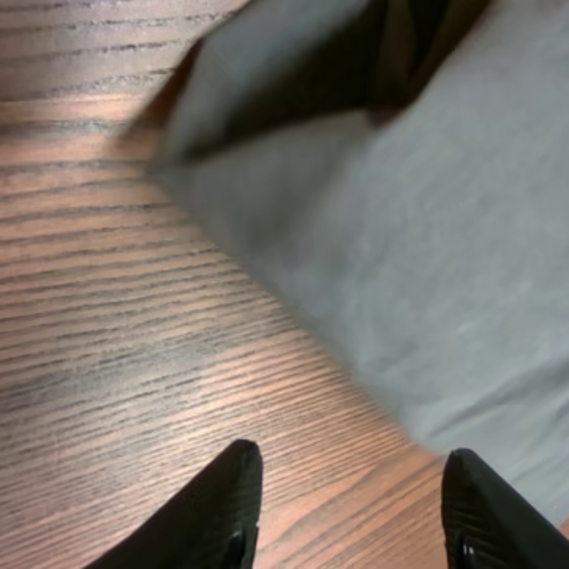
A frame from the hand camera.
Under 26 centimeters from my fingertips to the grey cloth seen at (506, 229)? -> Yep
